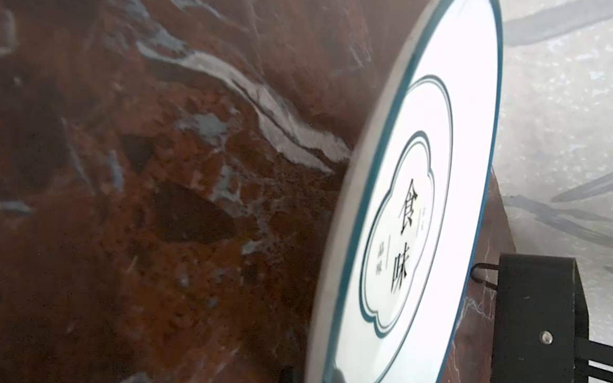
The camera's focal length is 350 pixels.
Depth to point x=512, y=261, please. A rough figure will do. Approximately 0.27 meters.
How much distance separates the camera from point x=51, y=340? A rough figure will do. Approximately 0.08 meters.
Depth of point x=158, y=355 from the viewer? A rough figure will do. Approximately 0.10 meters.
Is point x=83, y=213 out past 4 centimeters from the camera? Yes.
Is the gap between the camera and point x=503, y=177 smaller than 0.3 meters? No.
